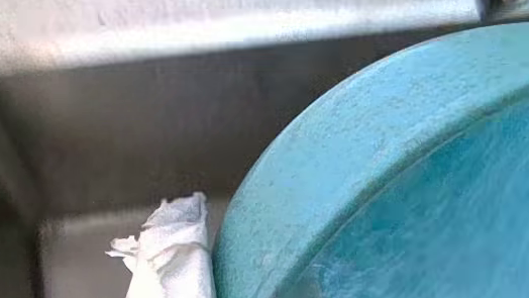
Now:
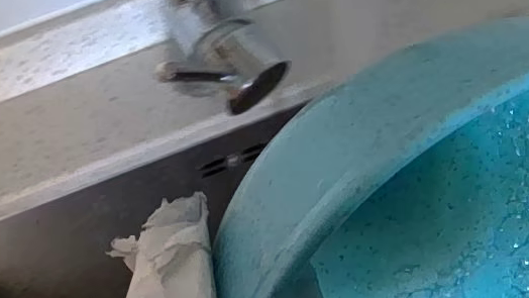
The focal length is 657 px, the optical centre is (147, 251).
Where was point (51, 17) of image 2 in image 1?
out of view
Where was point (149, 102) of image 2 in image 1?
out of view
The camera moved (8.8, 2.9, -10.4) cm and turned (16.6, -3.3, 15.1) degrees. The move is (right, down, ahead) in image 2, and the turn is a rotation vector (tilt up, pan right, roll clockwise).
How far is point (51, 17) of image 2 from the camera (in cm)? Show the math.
Same point in image 1: out of view, so can't triangulate
Estimated depth ≈ 44.8 cm
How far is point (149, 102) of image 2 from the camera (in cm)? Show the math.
Same point in image 1: out of view, so can't triangulate
Estimated depth ≈ 46.1 cm
